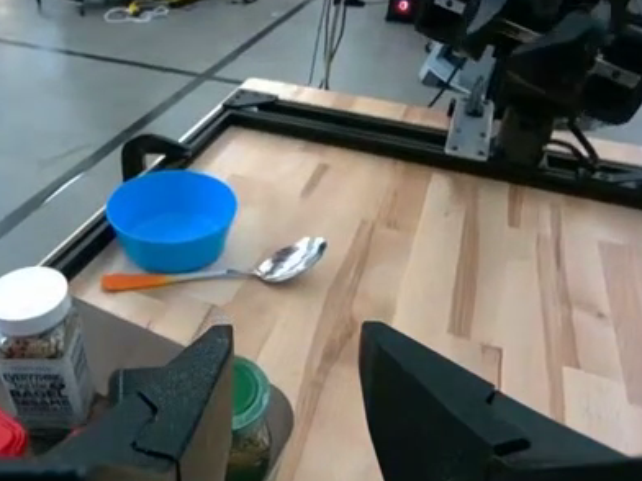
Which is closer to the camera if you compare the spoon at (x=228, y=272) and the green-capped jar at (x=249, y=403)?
The green-capped jar

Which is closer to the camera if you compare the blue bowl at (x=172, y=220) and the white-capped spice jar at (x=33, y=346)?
The white-capped spice jar

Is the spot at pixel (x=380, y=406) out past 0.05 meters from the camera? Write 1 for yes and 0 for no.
1

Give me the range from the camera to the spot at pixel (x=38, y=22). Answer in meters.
3.849 meters

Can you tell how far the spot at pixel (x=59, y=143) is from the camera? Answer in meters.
2.449 meters

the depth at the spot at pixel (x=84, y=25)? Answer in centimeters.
385.8 centimeters

